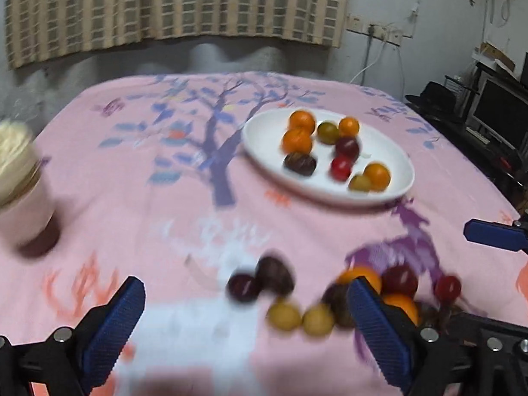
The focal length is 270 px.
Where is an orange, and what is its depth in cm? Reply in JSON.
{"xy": [300, 120], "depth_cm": 39.0}
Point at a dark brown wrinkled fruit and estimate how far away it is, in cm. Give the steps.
Location: (274, 277)
Edge pixels: (269, 290), (282, 261)
Apparent size = √((282 - 269)² + (290 - 261)²) = 32 px
Physical size ≈ 2.4 cm
Depth = focal length × physical size / apparent size = 270 × 2.4 / 32 = 20.2 cm
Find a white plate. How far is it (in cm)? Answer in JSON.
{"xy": [262, 133], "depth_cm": 38.8}
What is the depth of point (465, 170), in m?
0.397
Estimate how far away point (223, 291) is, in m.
0.210
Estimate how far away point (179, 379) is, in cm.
15.0
